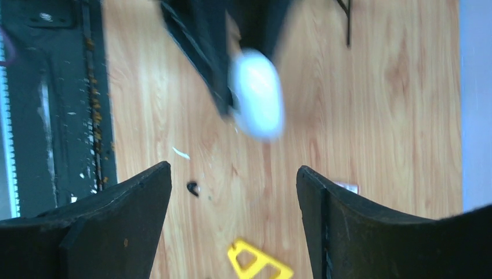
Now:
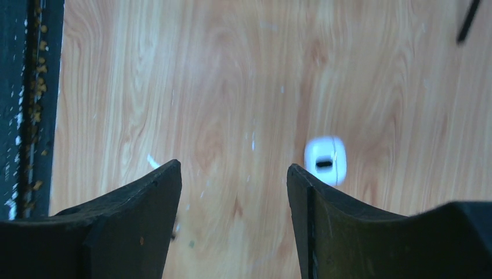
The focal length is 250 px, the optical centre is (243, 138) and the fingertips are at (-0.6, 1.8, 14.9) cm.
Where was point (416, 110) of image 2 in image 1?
[331, 91]
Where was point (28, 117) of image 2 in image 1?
[94, 137]
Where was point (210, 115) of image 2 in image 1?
[207, 116]
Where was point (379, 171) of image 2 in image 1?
[316, 132]
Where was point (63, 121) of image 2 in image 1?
[118, 135]
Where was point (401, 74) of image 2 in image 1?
[318, 71]
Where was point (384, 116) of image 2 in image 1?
[313, 98]
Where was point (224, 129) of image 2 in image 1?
[217, 123]
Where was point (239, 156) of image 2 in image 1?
[229, 138]
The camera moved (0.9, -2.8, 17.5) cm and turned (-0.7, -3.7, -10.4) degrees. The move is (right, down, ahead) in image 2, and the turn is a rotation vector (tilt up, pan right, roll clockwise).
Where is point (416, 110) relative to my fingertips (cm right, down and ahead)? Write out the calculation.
Match in image 1: (331, 91)
Lens distortion: small
Without the rotation = (331, 91) rotated by (0.7, 3.7, 10.4) degrees = (357, 105)
Disparity in x = 357 - 416 = -59 px
Pixels from centre = 357 - 243 = 114 px
Depth = (focal length * move right - pixels from centre * move ahead) / disparity = (250 * 0.9 - 114 * 17.5) / (-59) = (225 - 1995) / (-59) = -1770 / (-59) = 30.0 cm
Right of the camera: about 21.1 cm
Down from the camera: about -3.3 cm
Offset = (right, down, depth) - fingertips = (21.1, -3.3, 30.0) - (-0.6, 1.8, 14.9) = (21.7, -5.1, 15.1) cm
Between the fingers? no
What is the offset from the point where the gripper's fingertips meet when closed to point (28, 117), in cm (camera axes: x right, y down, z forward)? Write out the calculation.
Match in image 1: (94, 137)
Lens distortion: small
Without the rotation = (94, 137) rotated by (0.7, 3.7, 10.4) degrees = (118, 110)
Disparity in x = 118 - 28 = 90 px
Pixels from centre = 118 - 243 = -125 px
Depth = (focal length * move right - pixels from centre * move ahead) / disparity = (250 * 0.9 - (-125) * 17.5) / 90 = (225 - (-2187.5)) / 90 = 2412.5 / 90 = 26.8 cm
Right of the camera: about -23.4 cm
Down from the camera: about -2.2 cm
Offset = (right, down, depth) - fingertips = (-23.4, -2.2, 26.8) - (-0.6, 1.8, 14.9) = (-22.8, -4.0, 11.9) cm
Between the fingers? no
